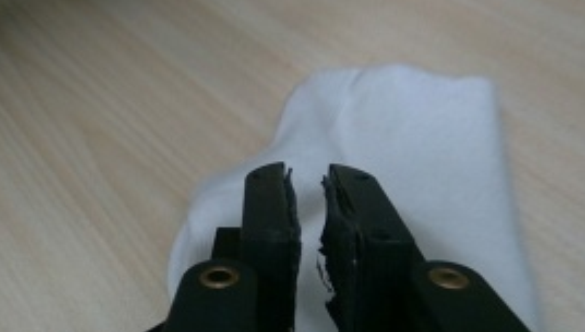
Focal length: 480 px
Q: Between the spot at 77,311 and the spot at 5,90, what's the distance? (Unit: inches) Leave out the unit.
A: 3.8
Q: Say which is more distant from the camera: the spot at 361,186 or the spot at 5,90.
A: spot at 5,90
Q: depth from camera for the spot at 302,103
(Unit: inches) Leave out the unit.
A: 5.7
